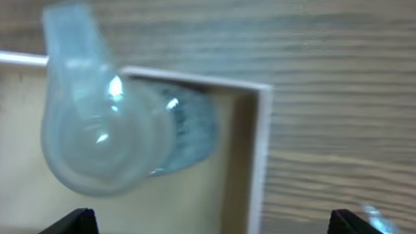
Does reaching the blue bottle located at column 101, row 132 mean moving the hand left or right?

left

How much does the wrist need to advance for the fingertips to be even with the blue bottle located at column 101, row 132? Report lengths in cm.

1.3 cm

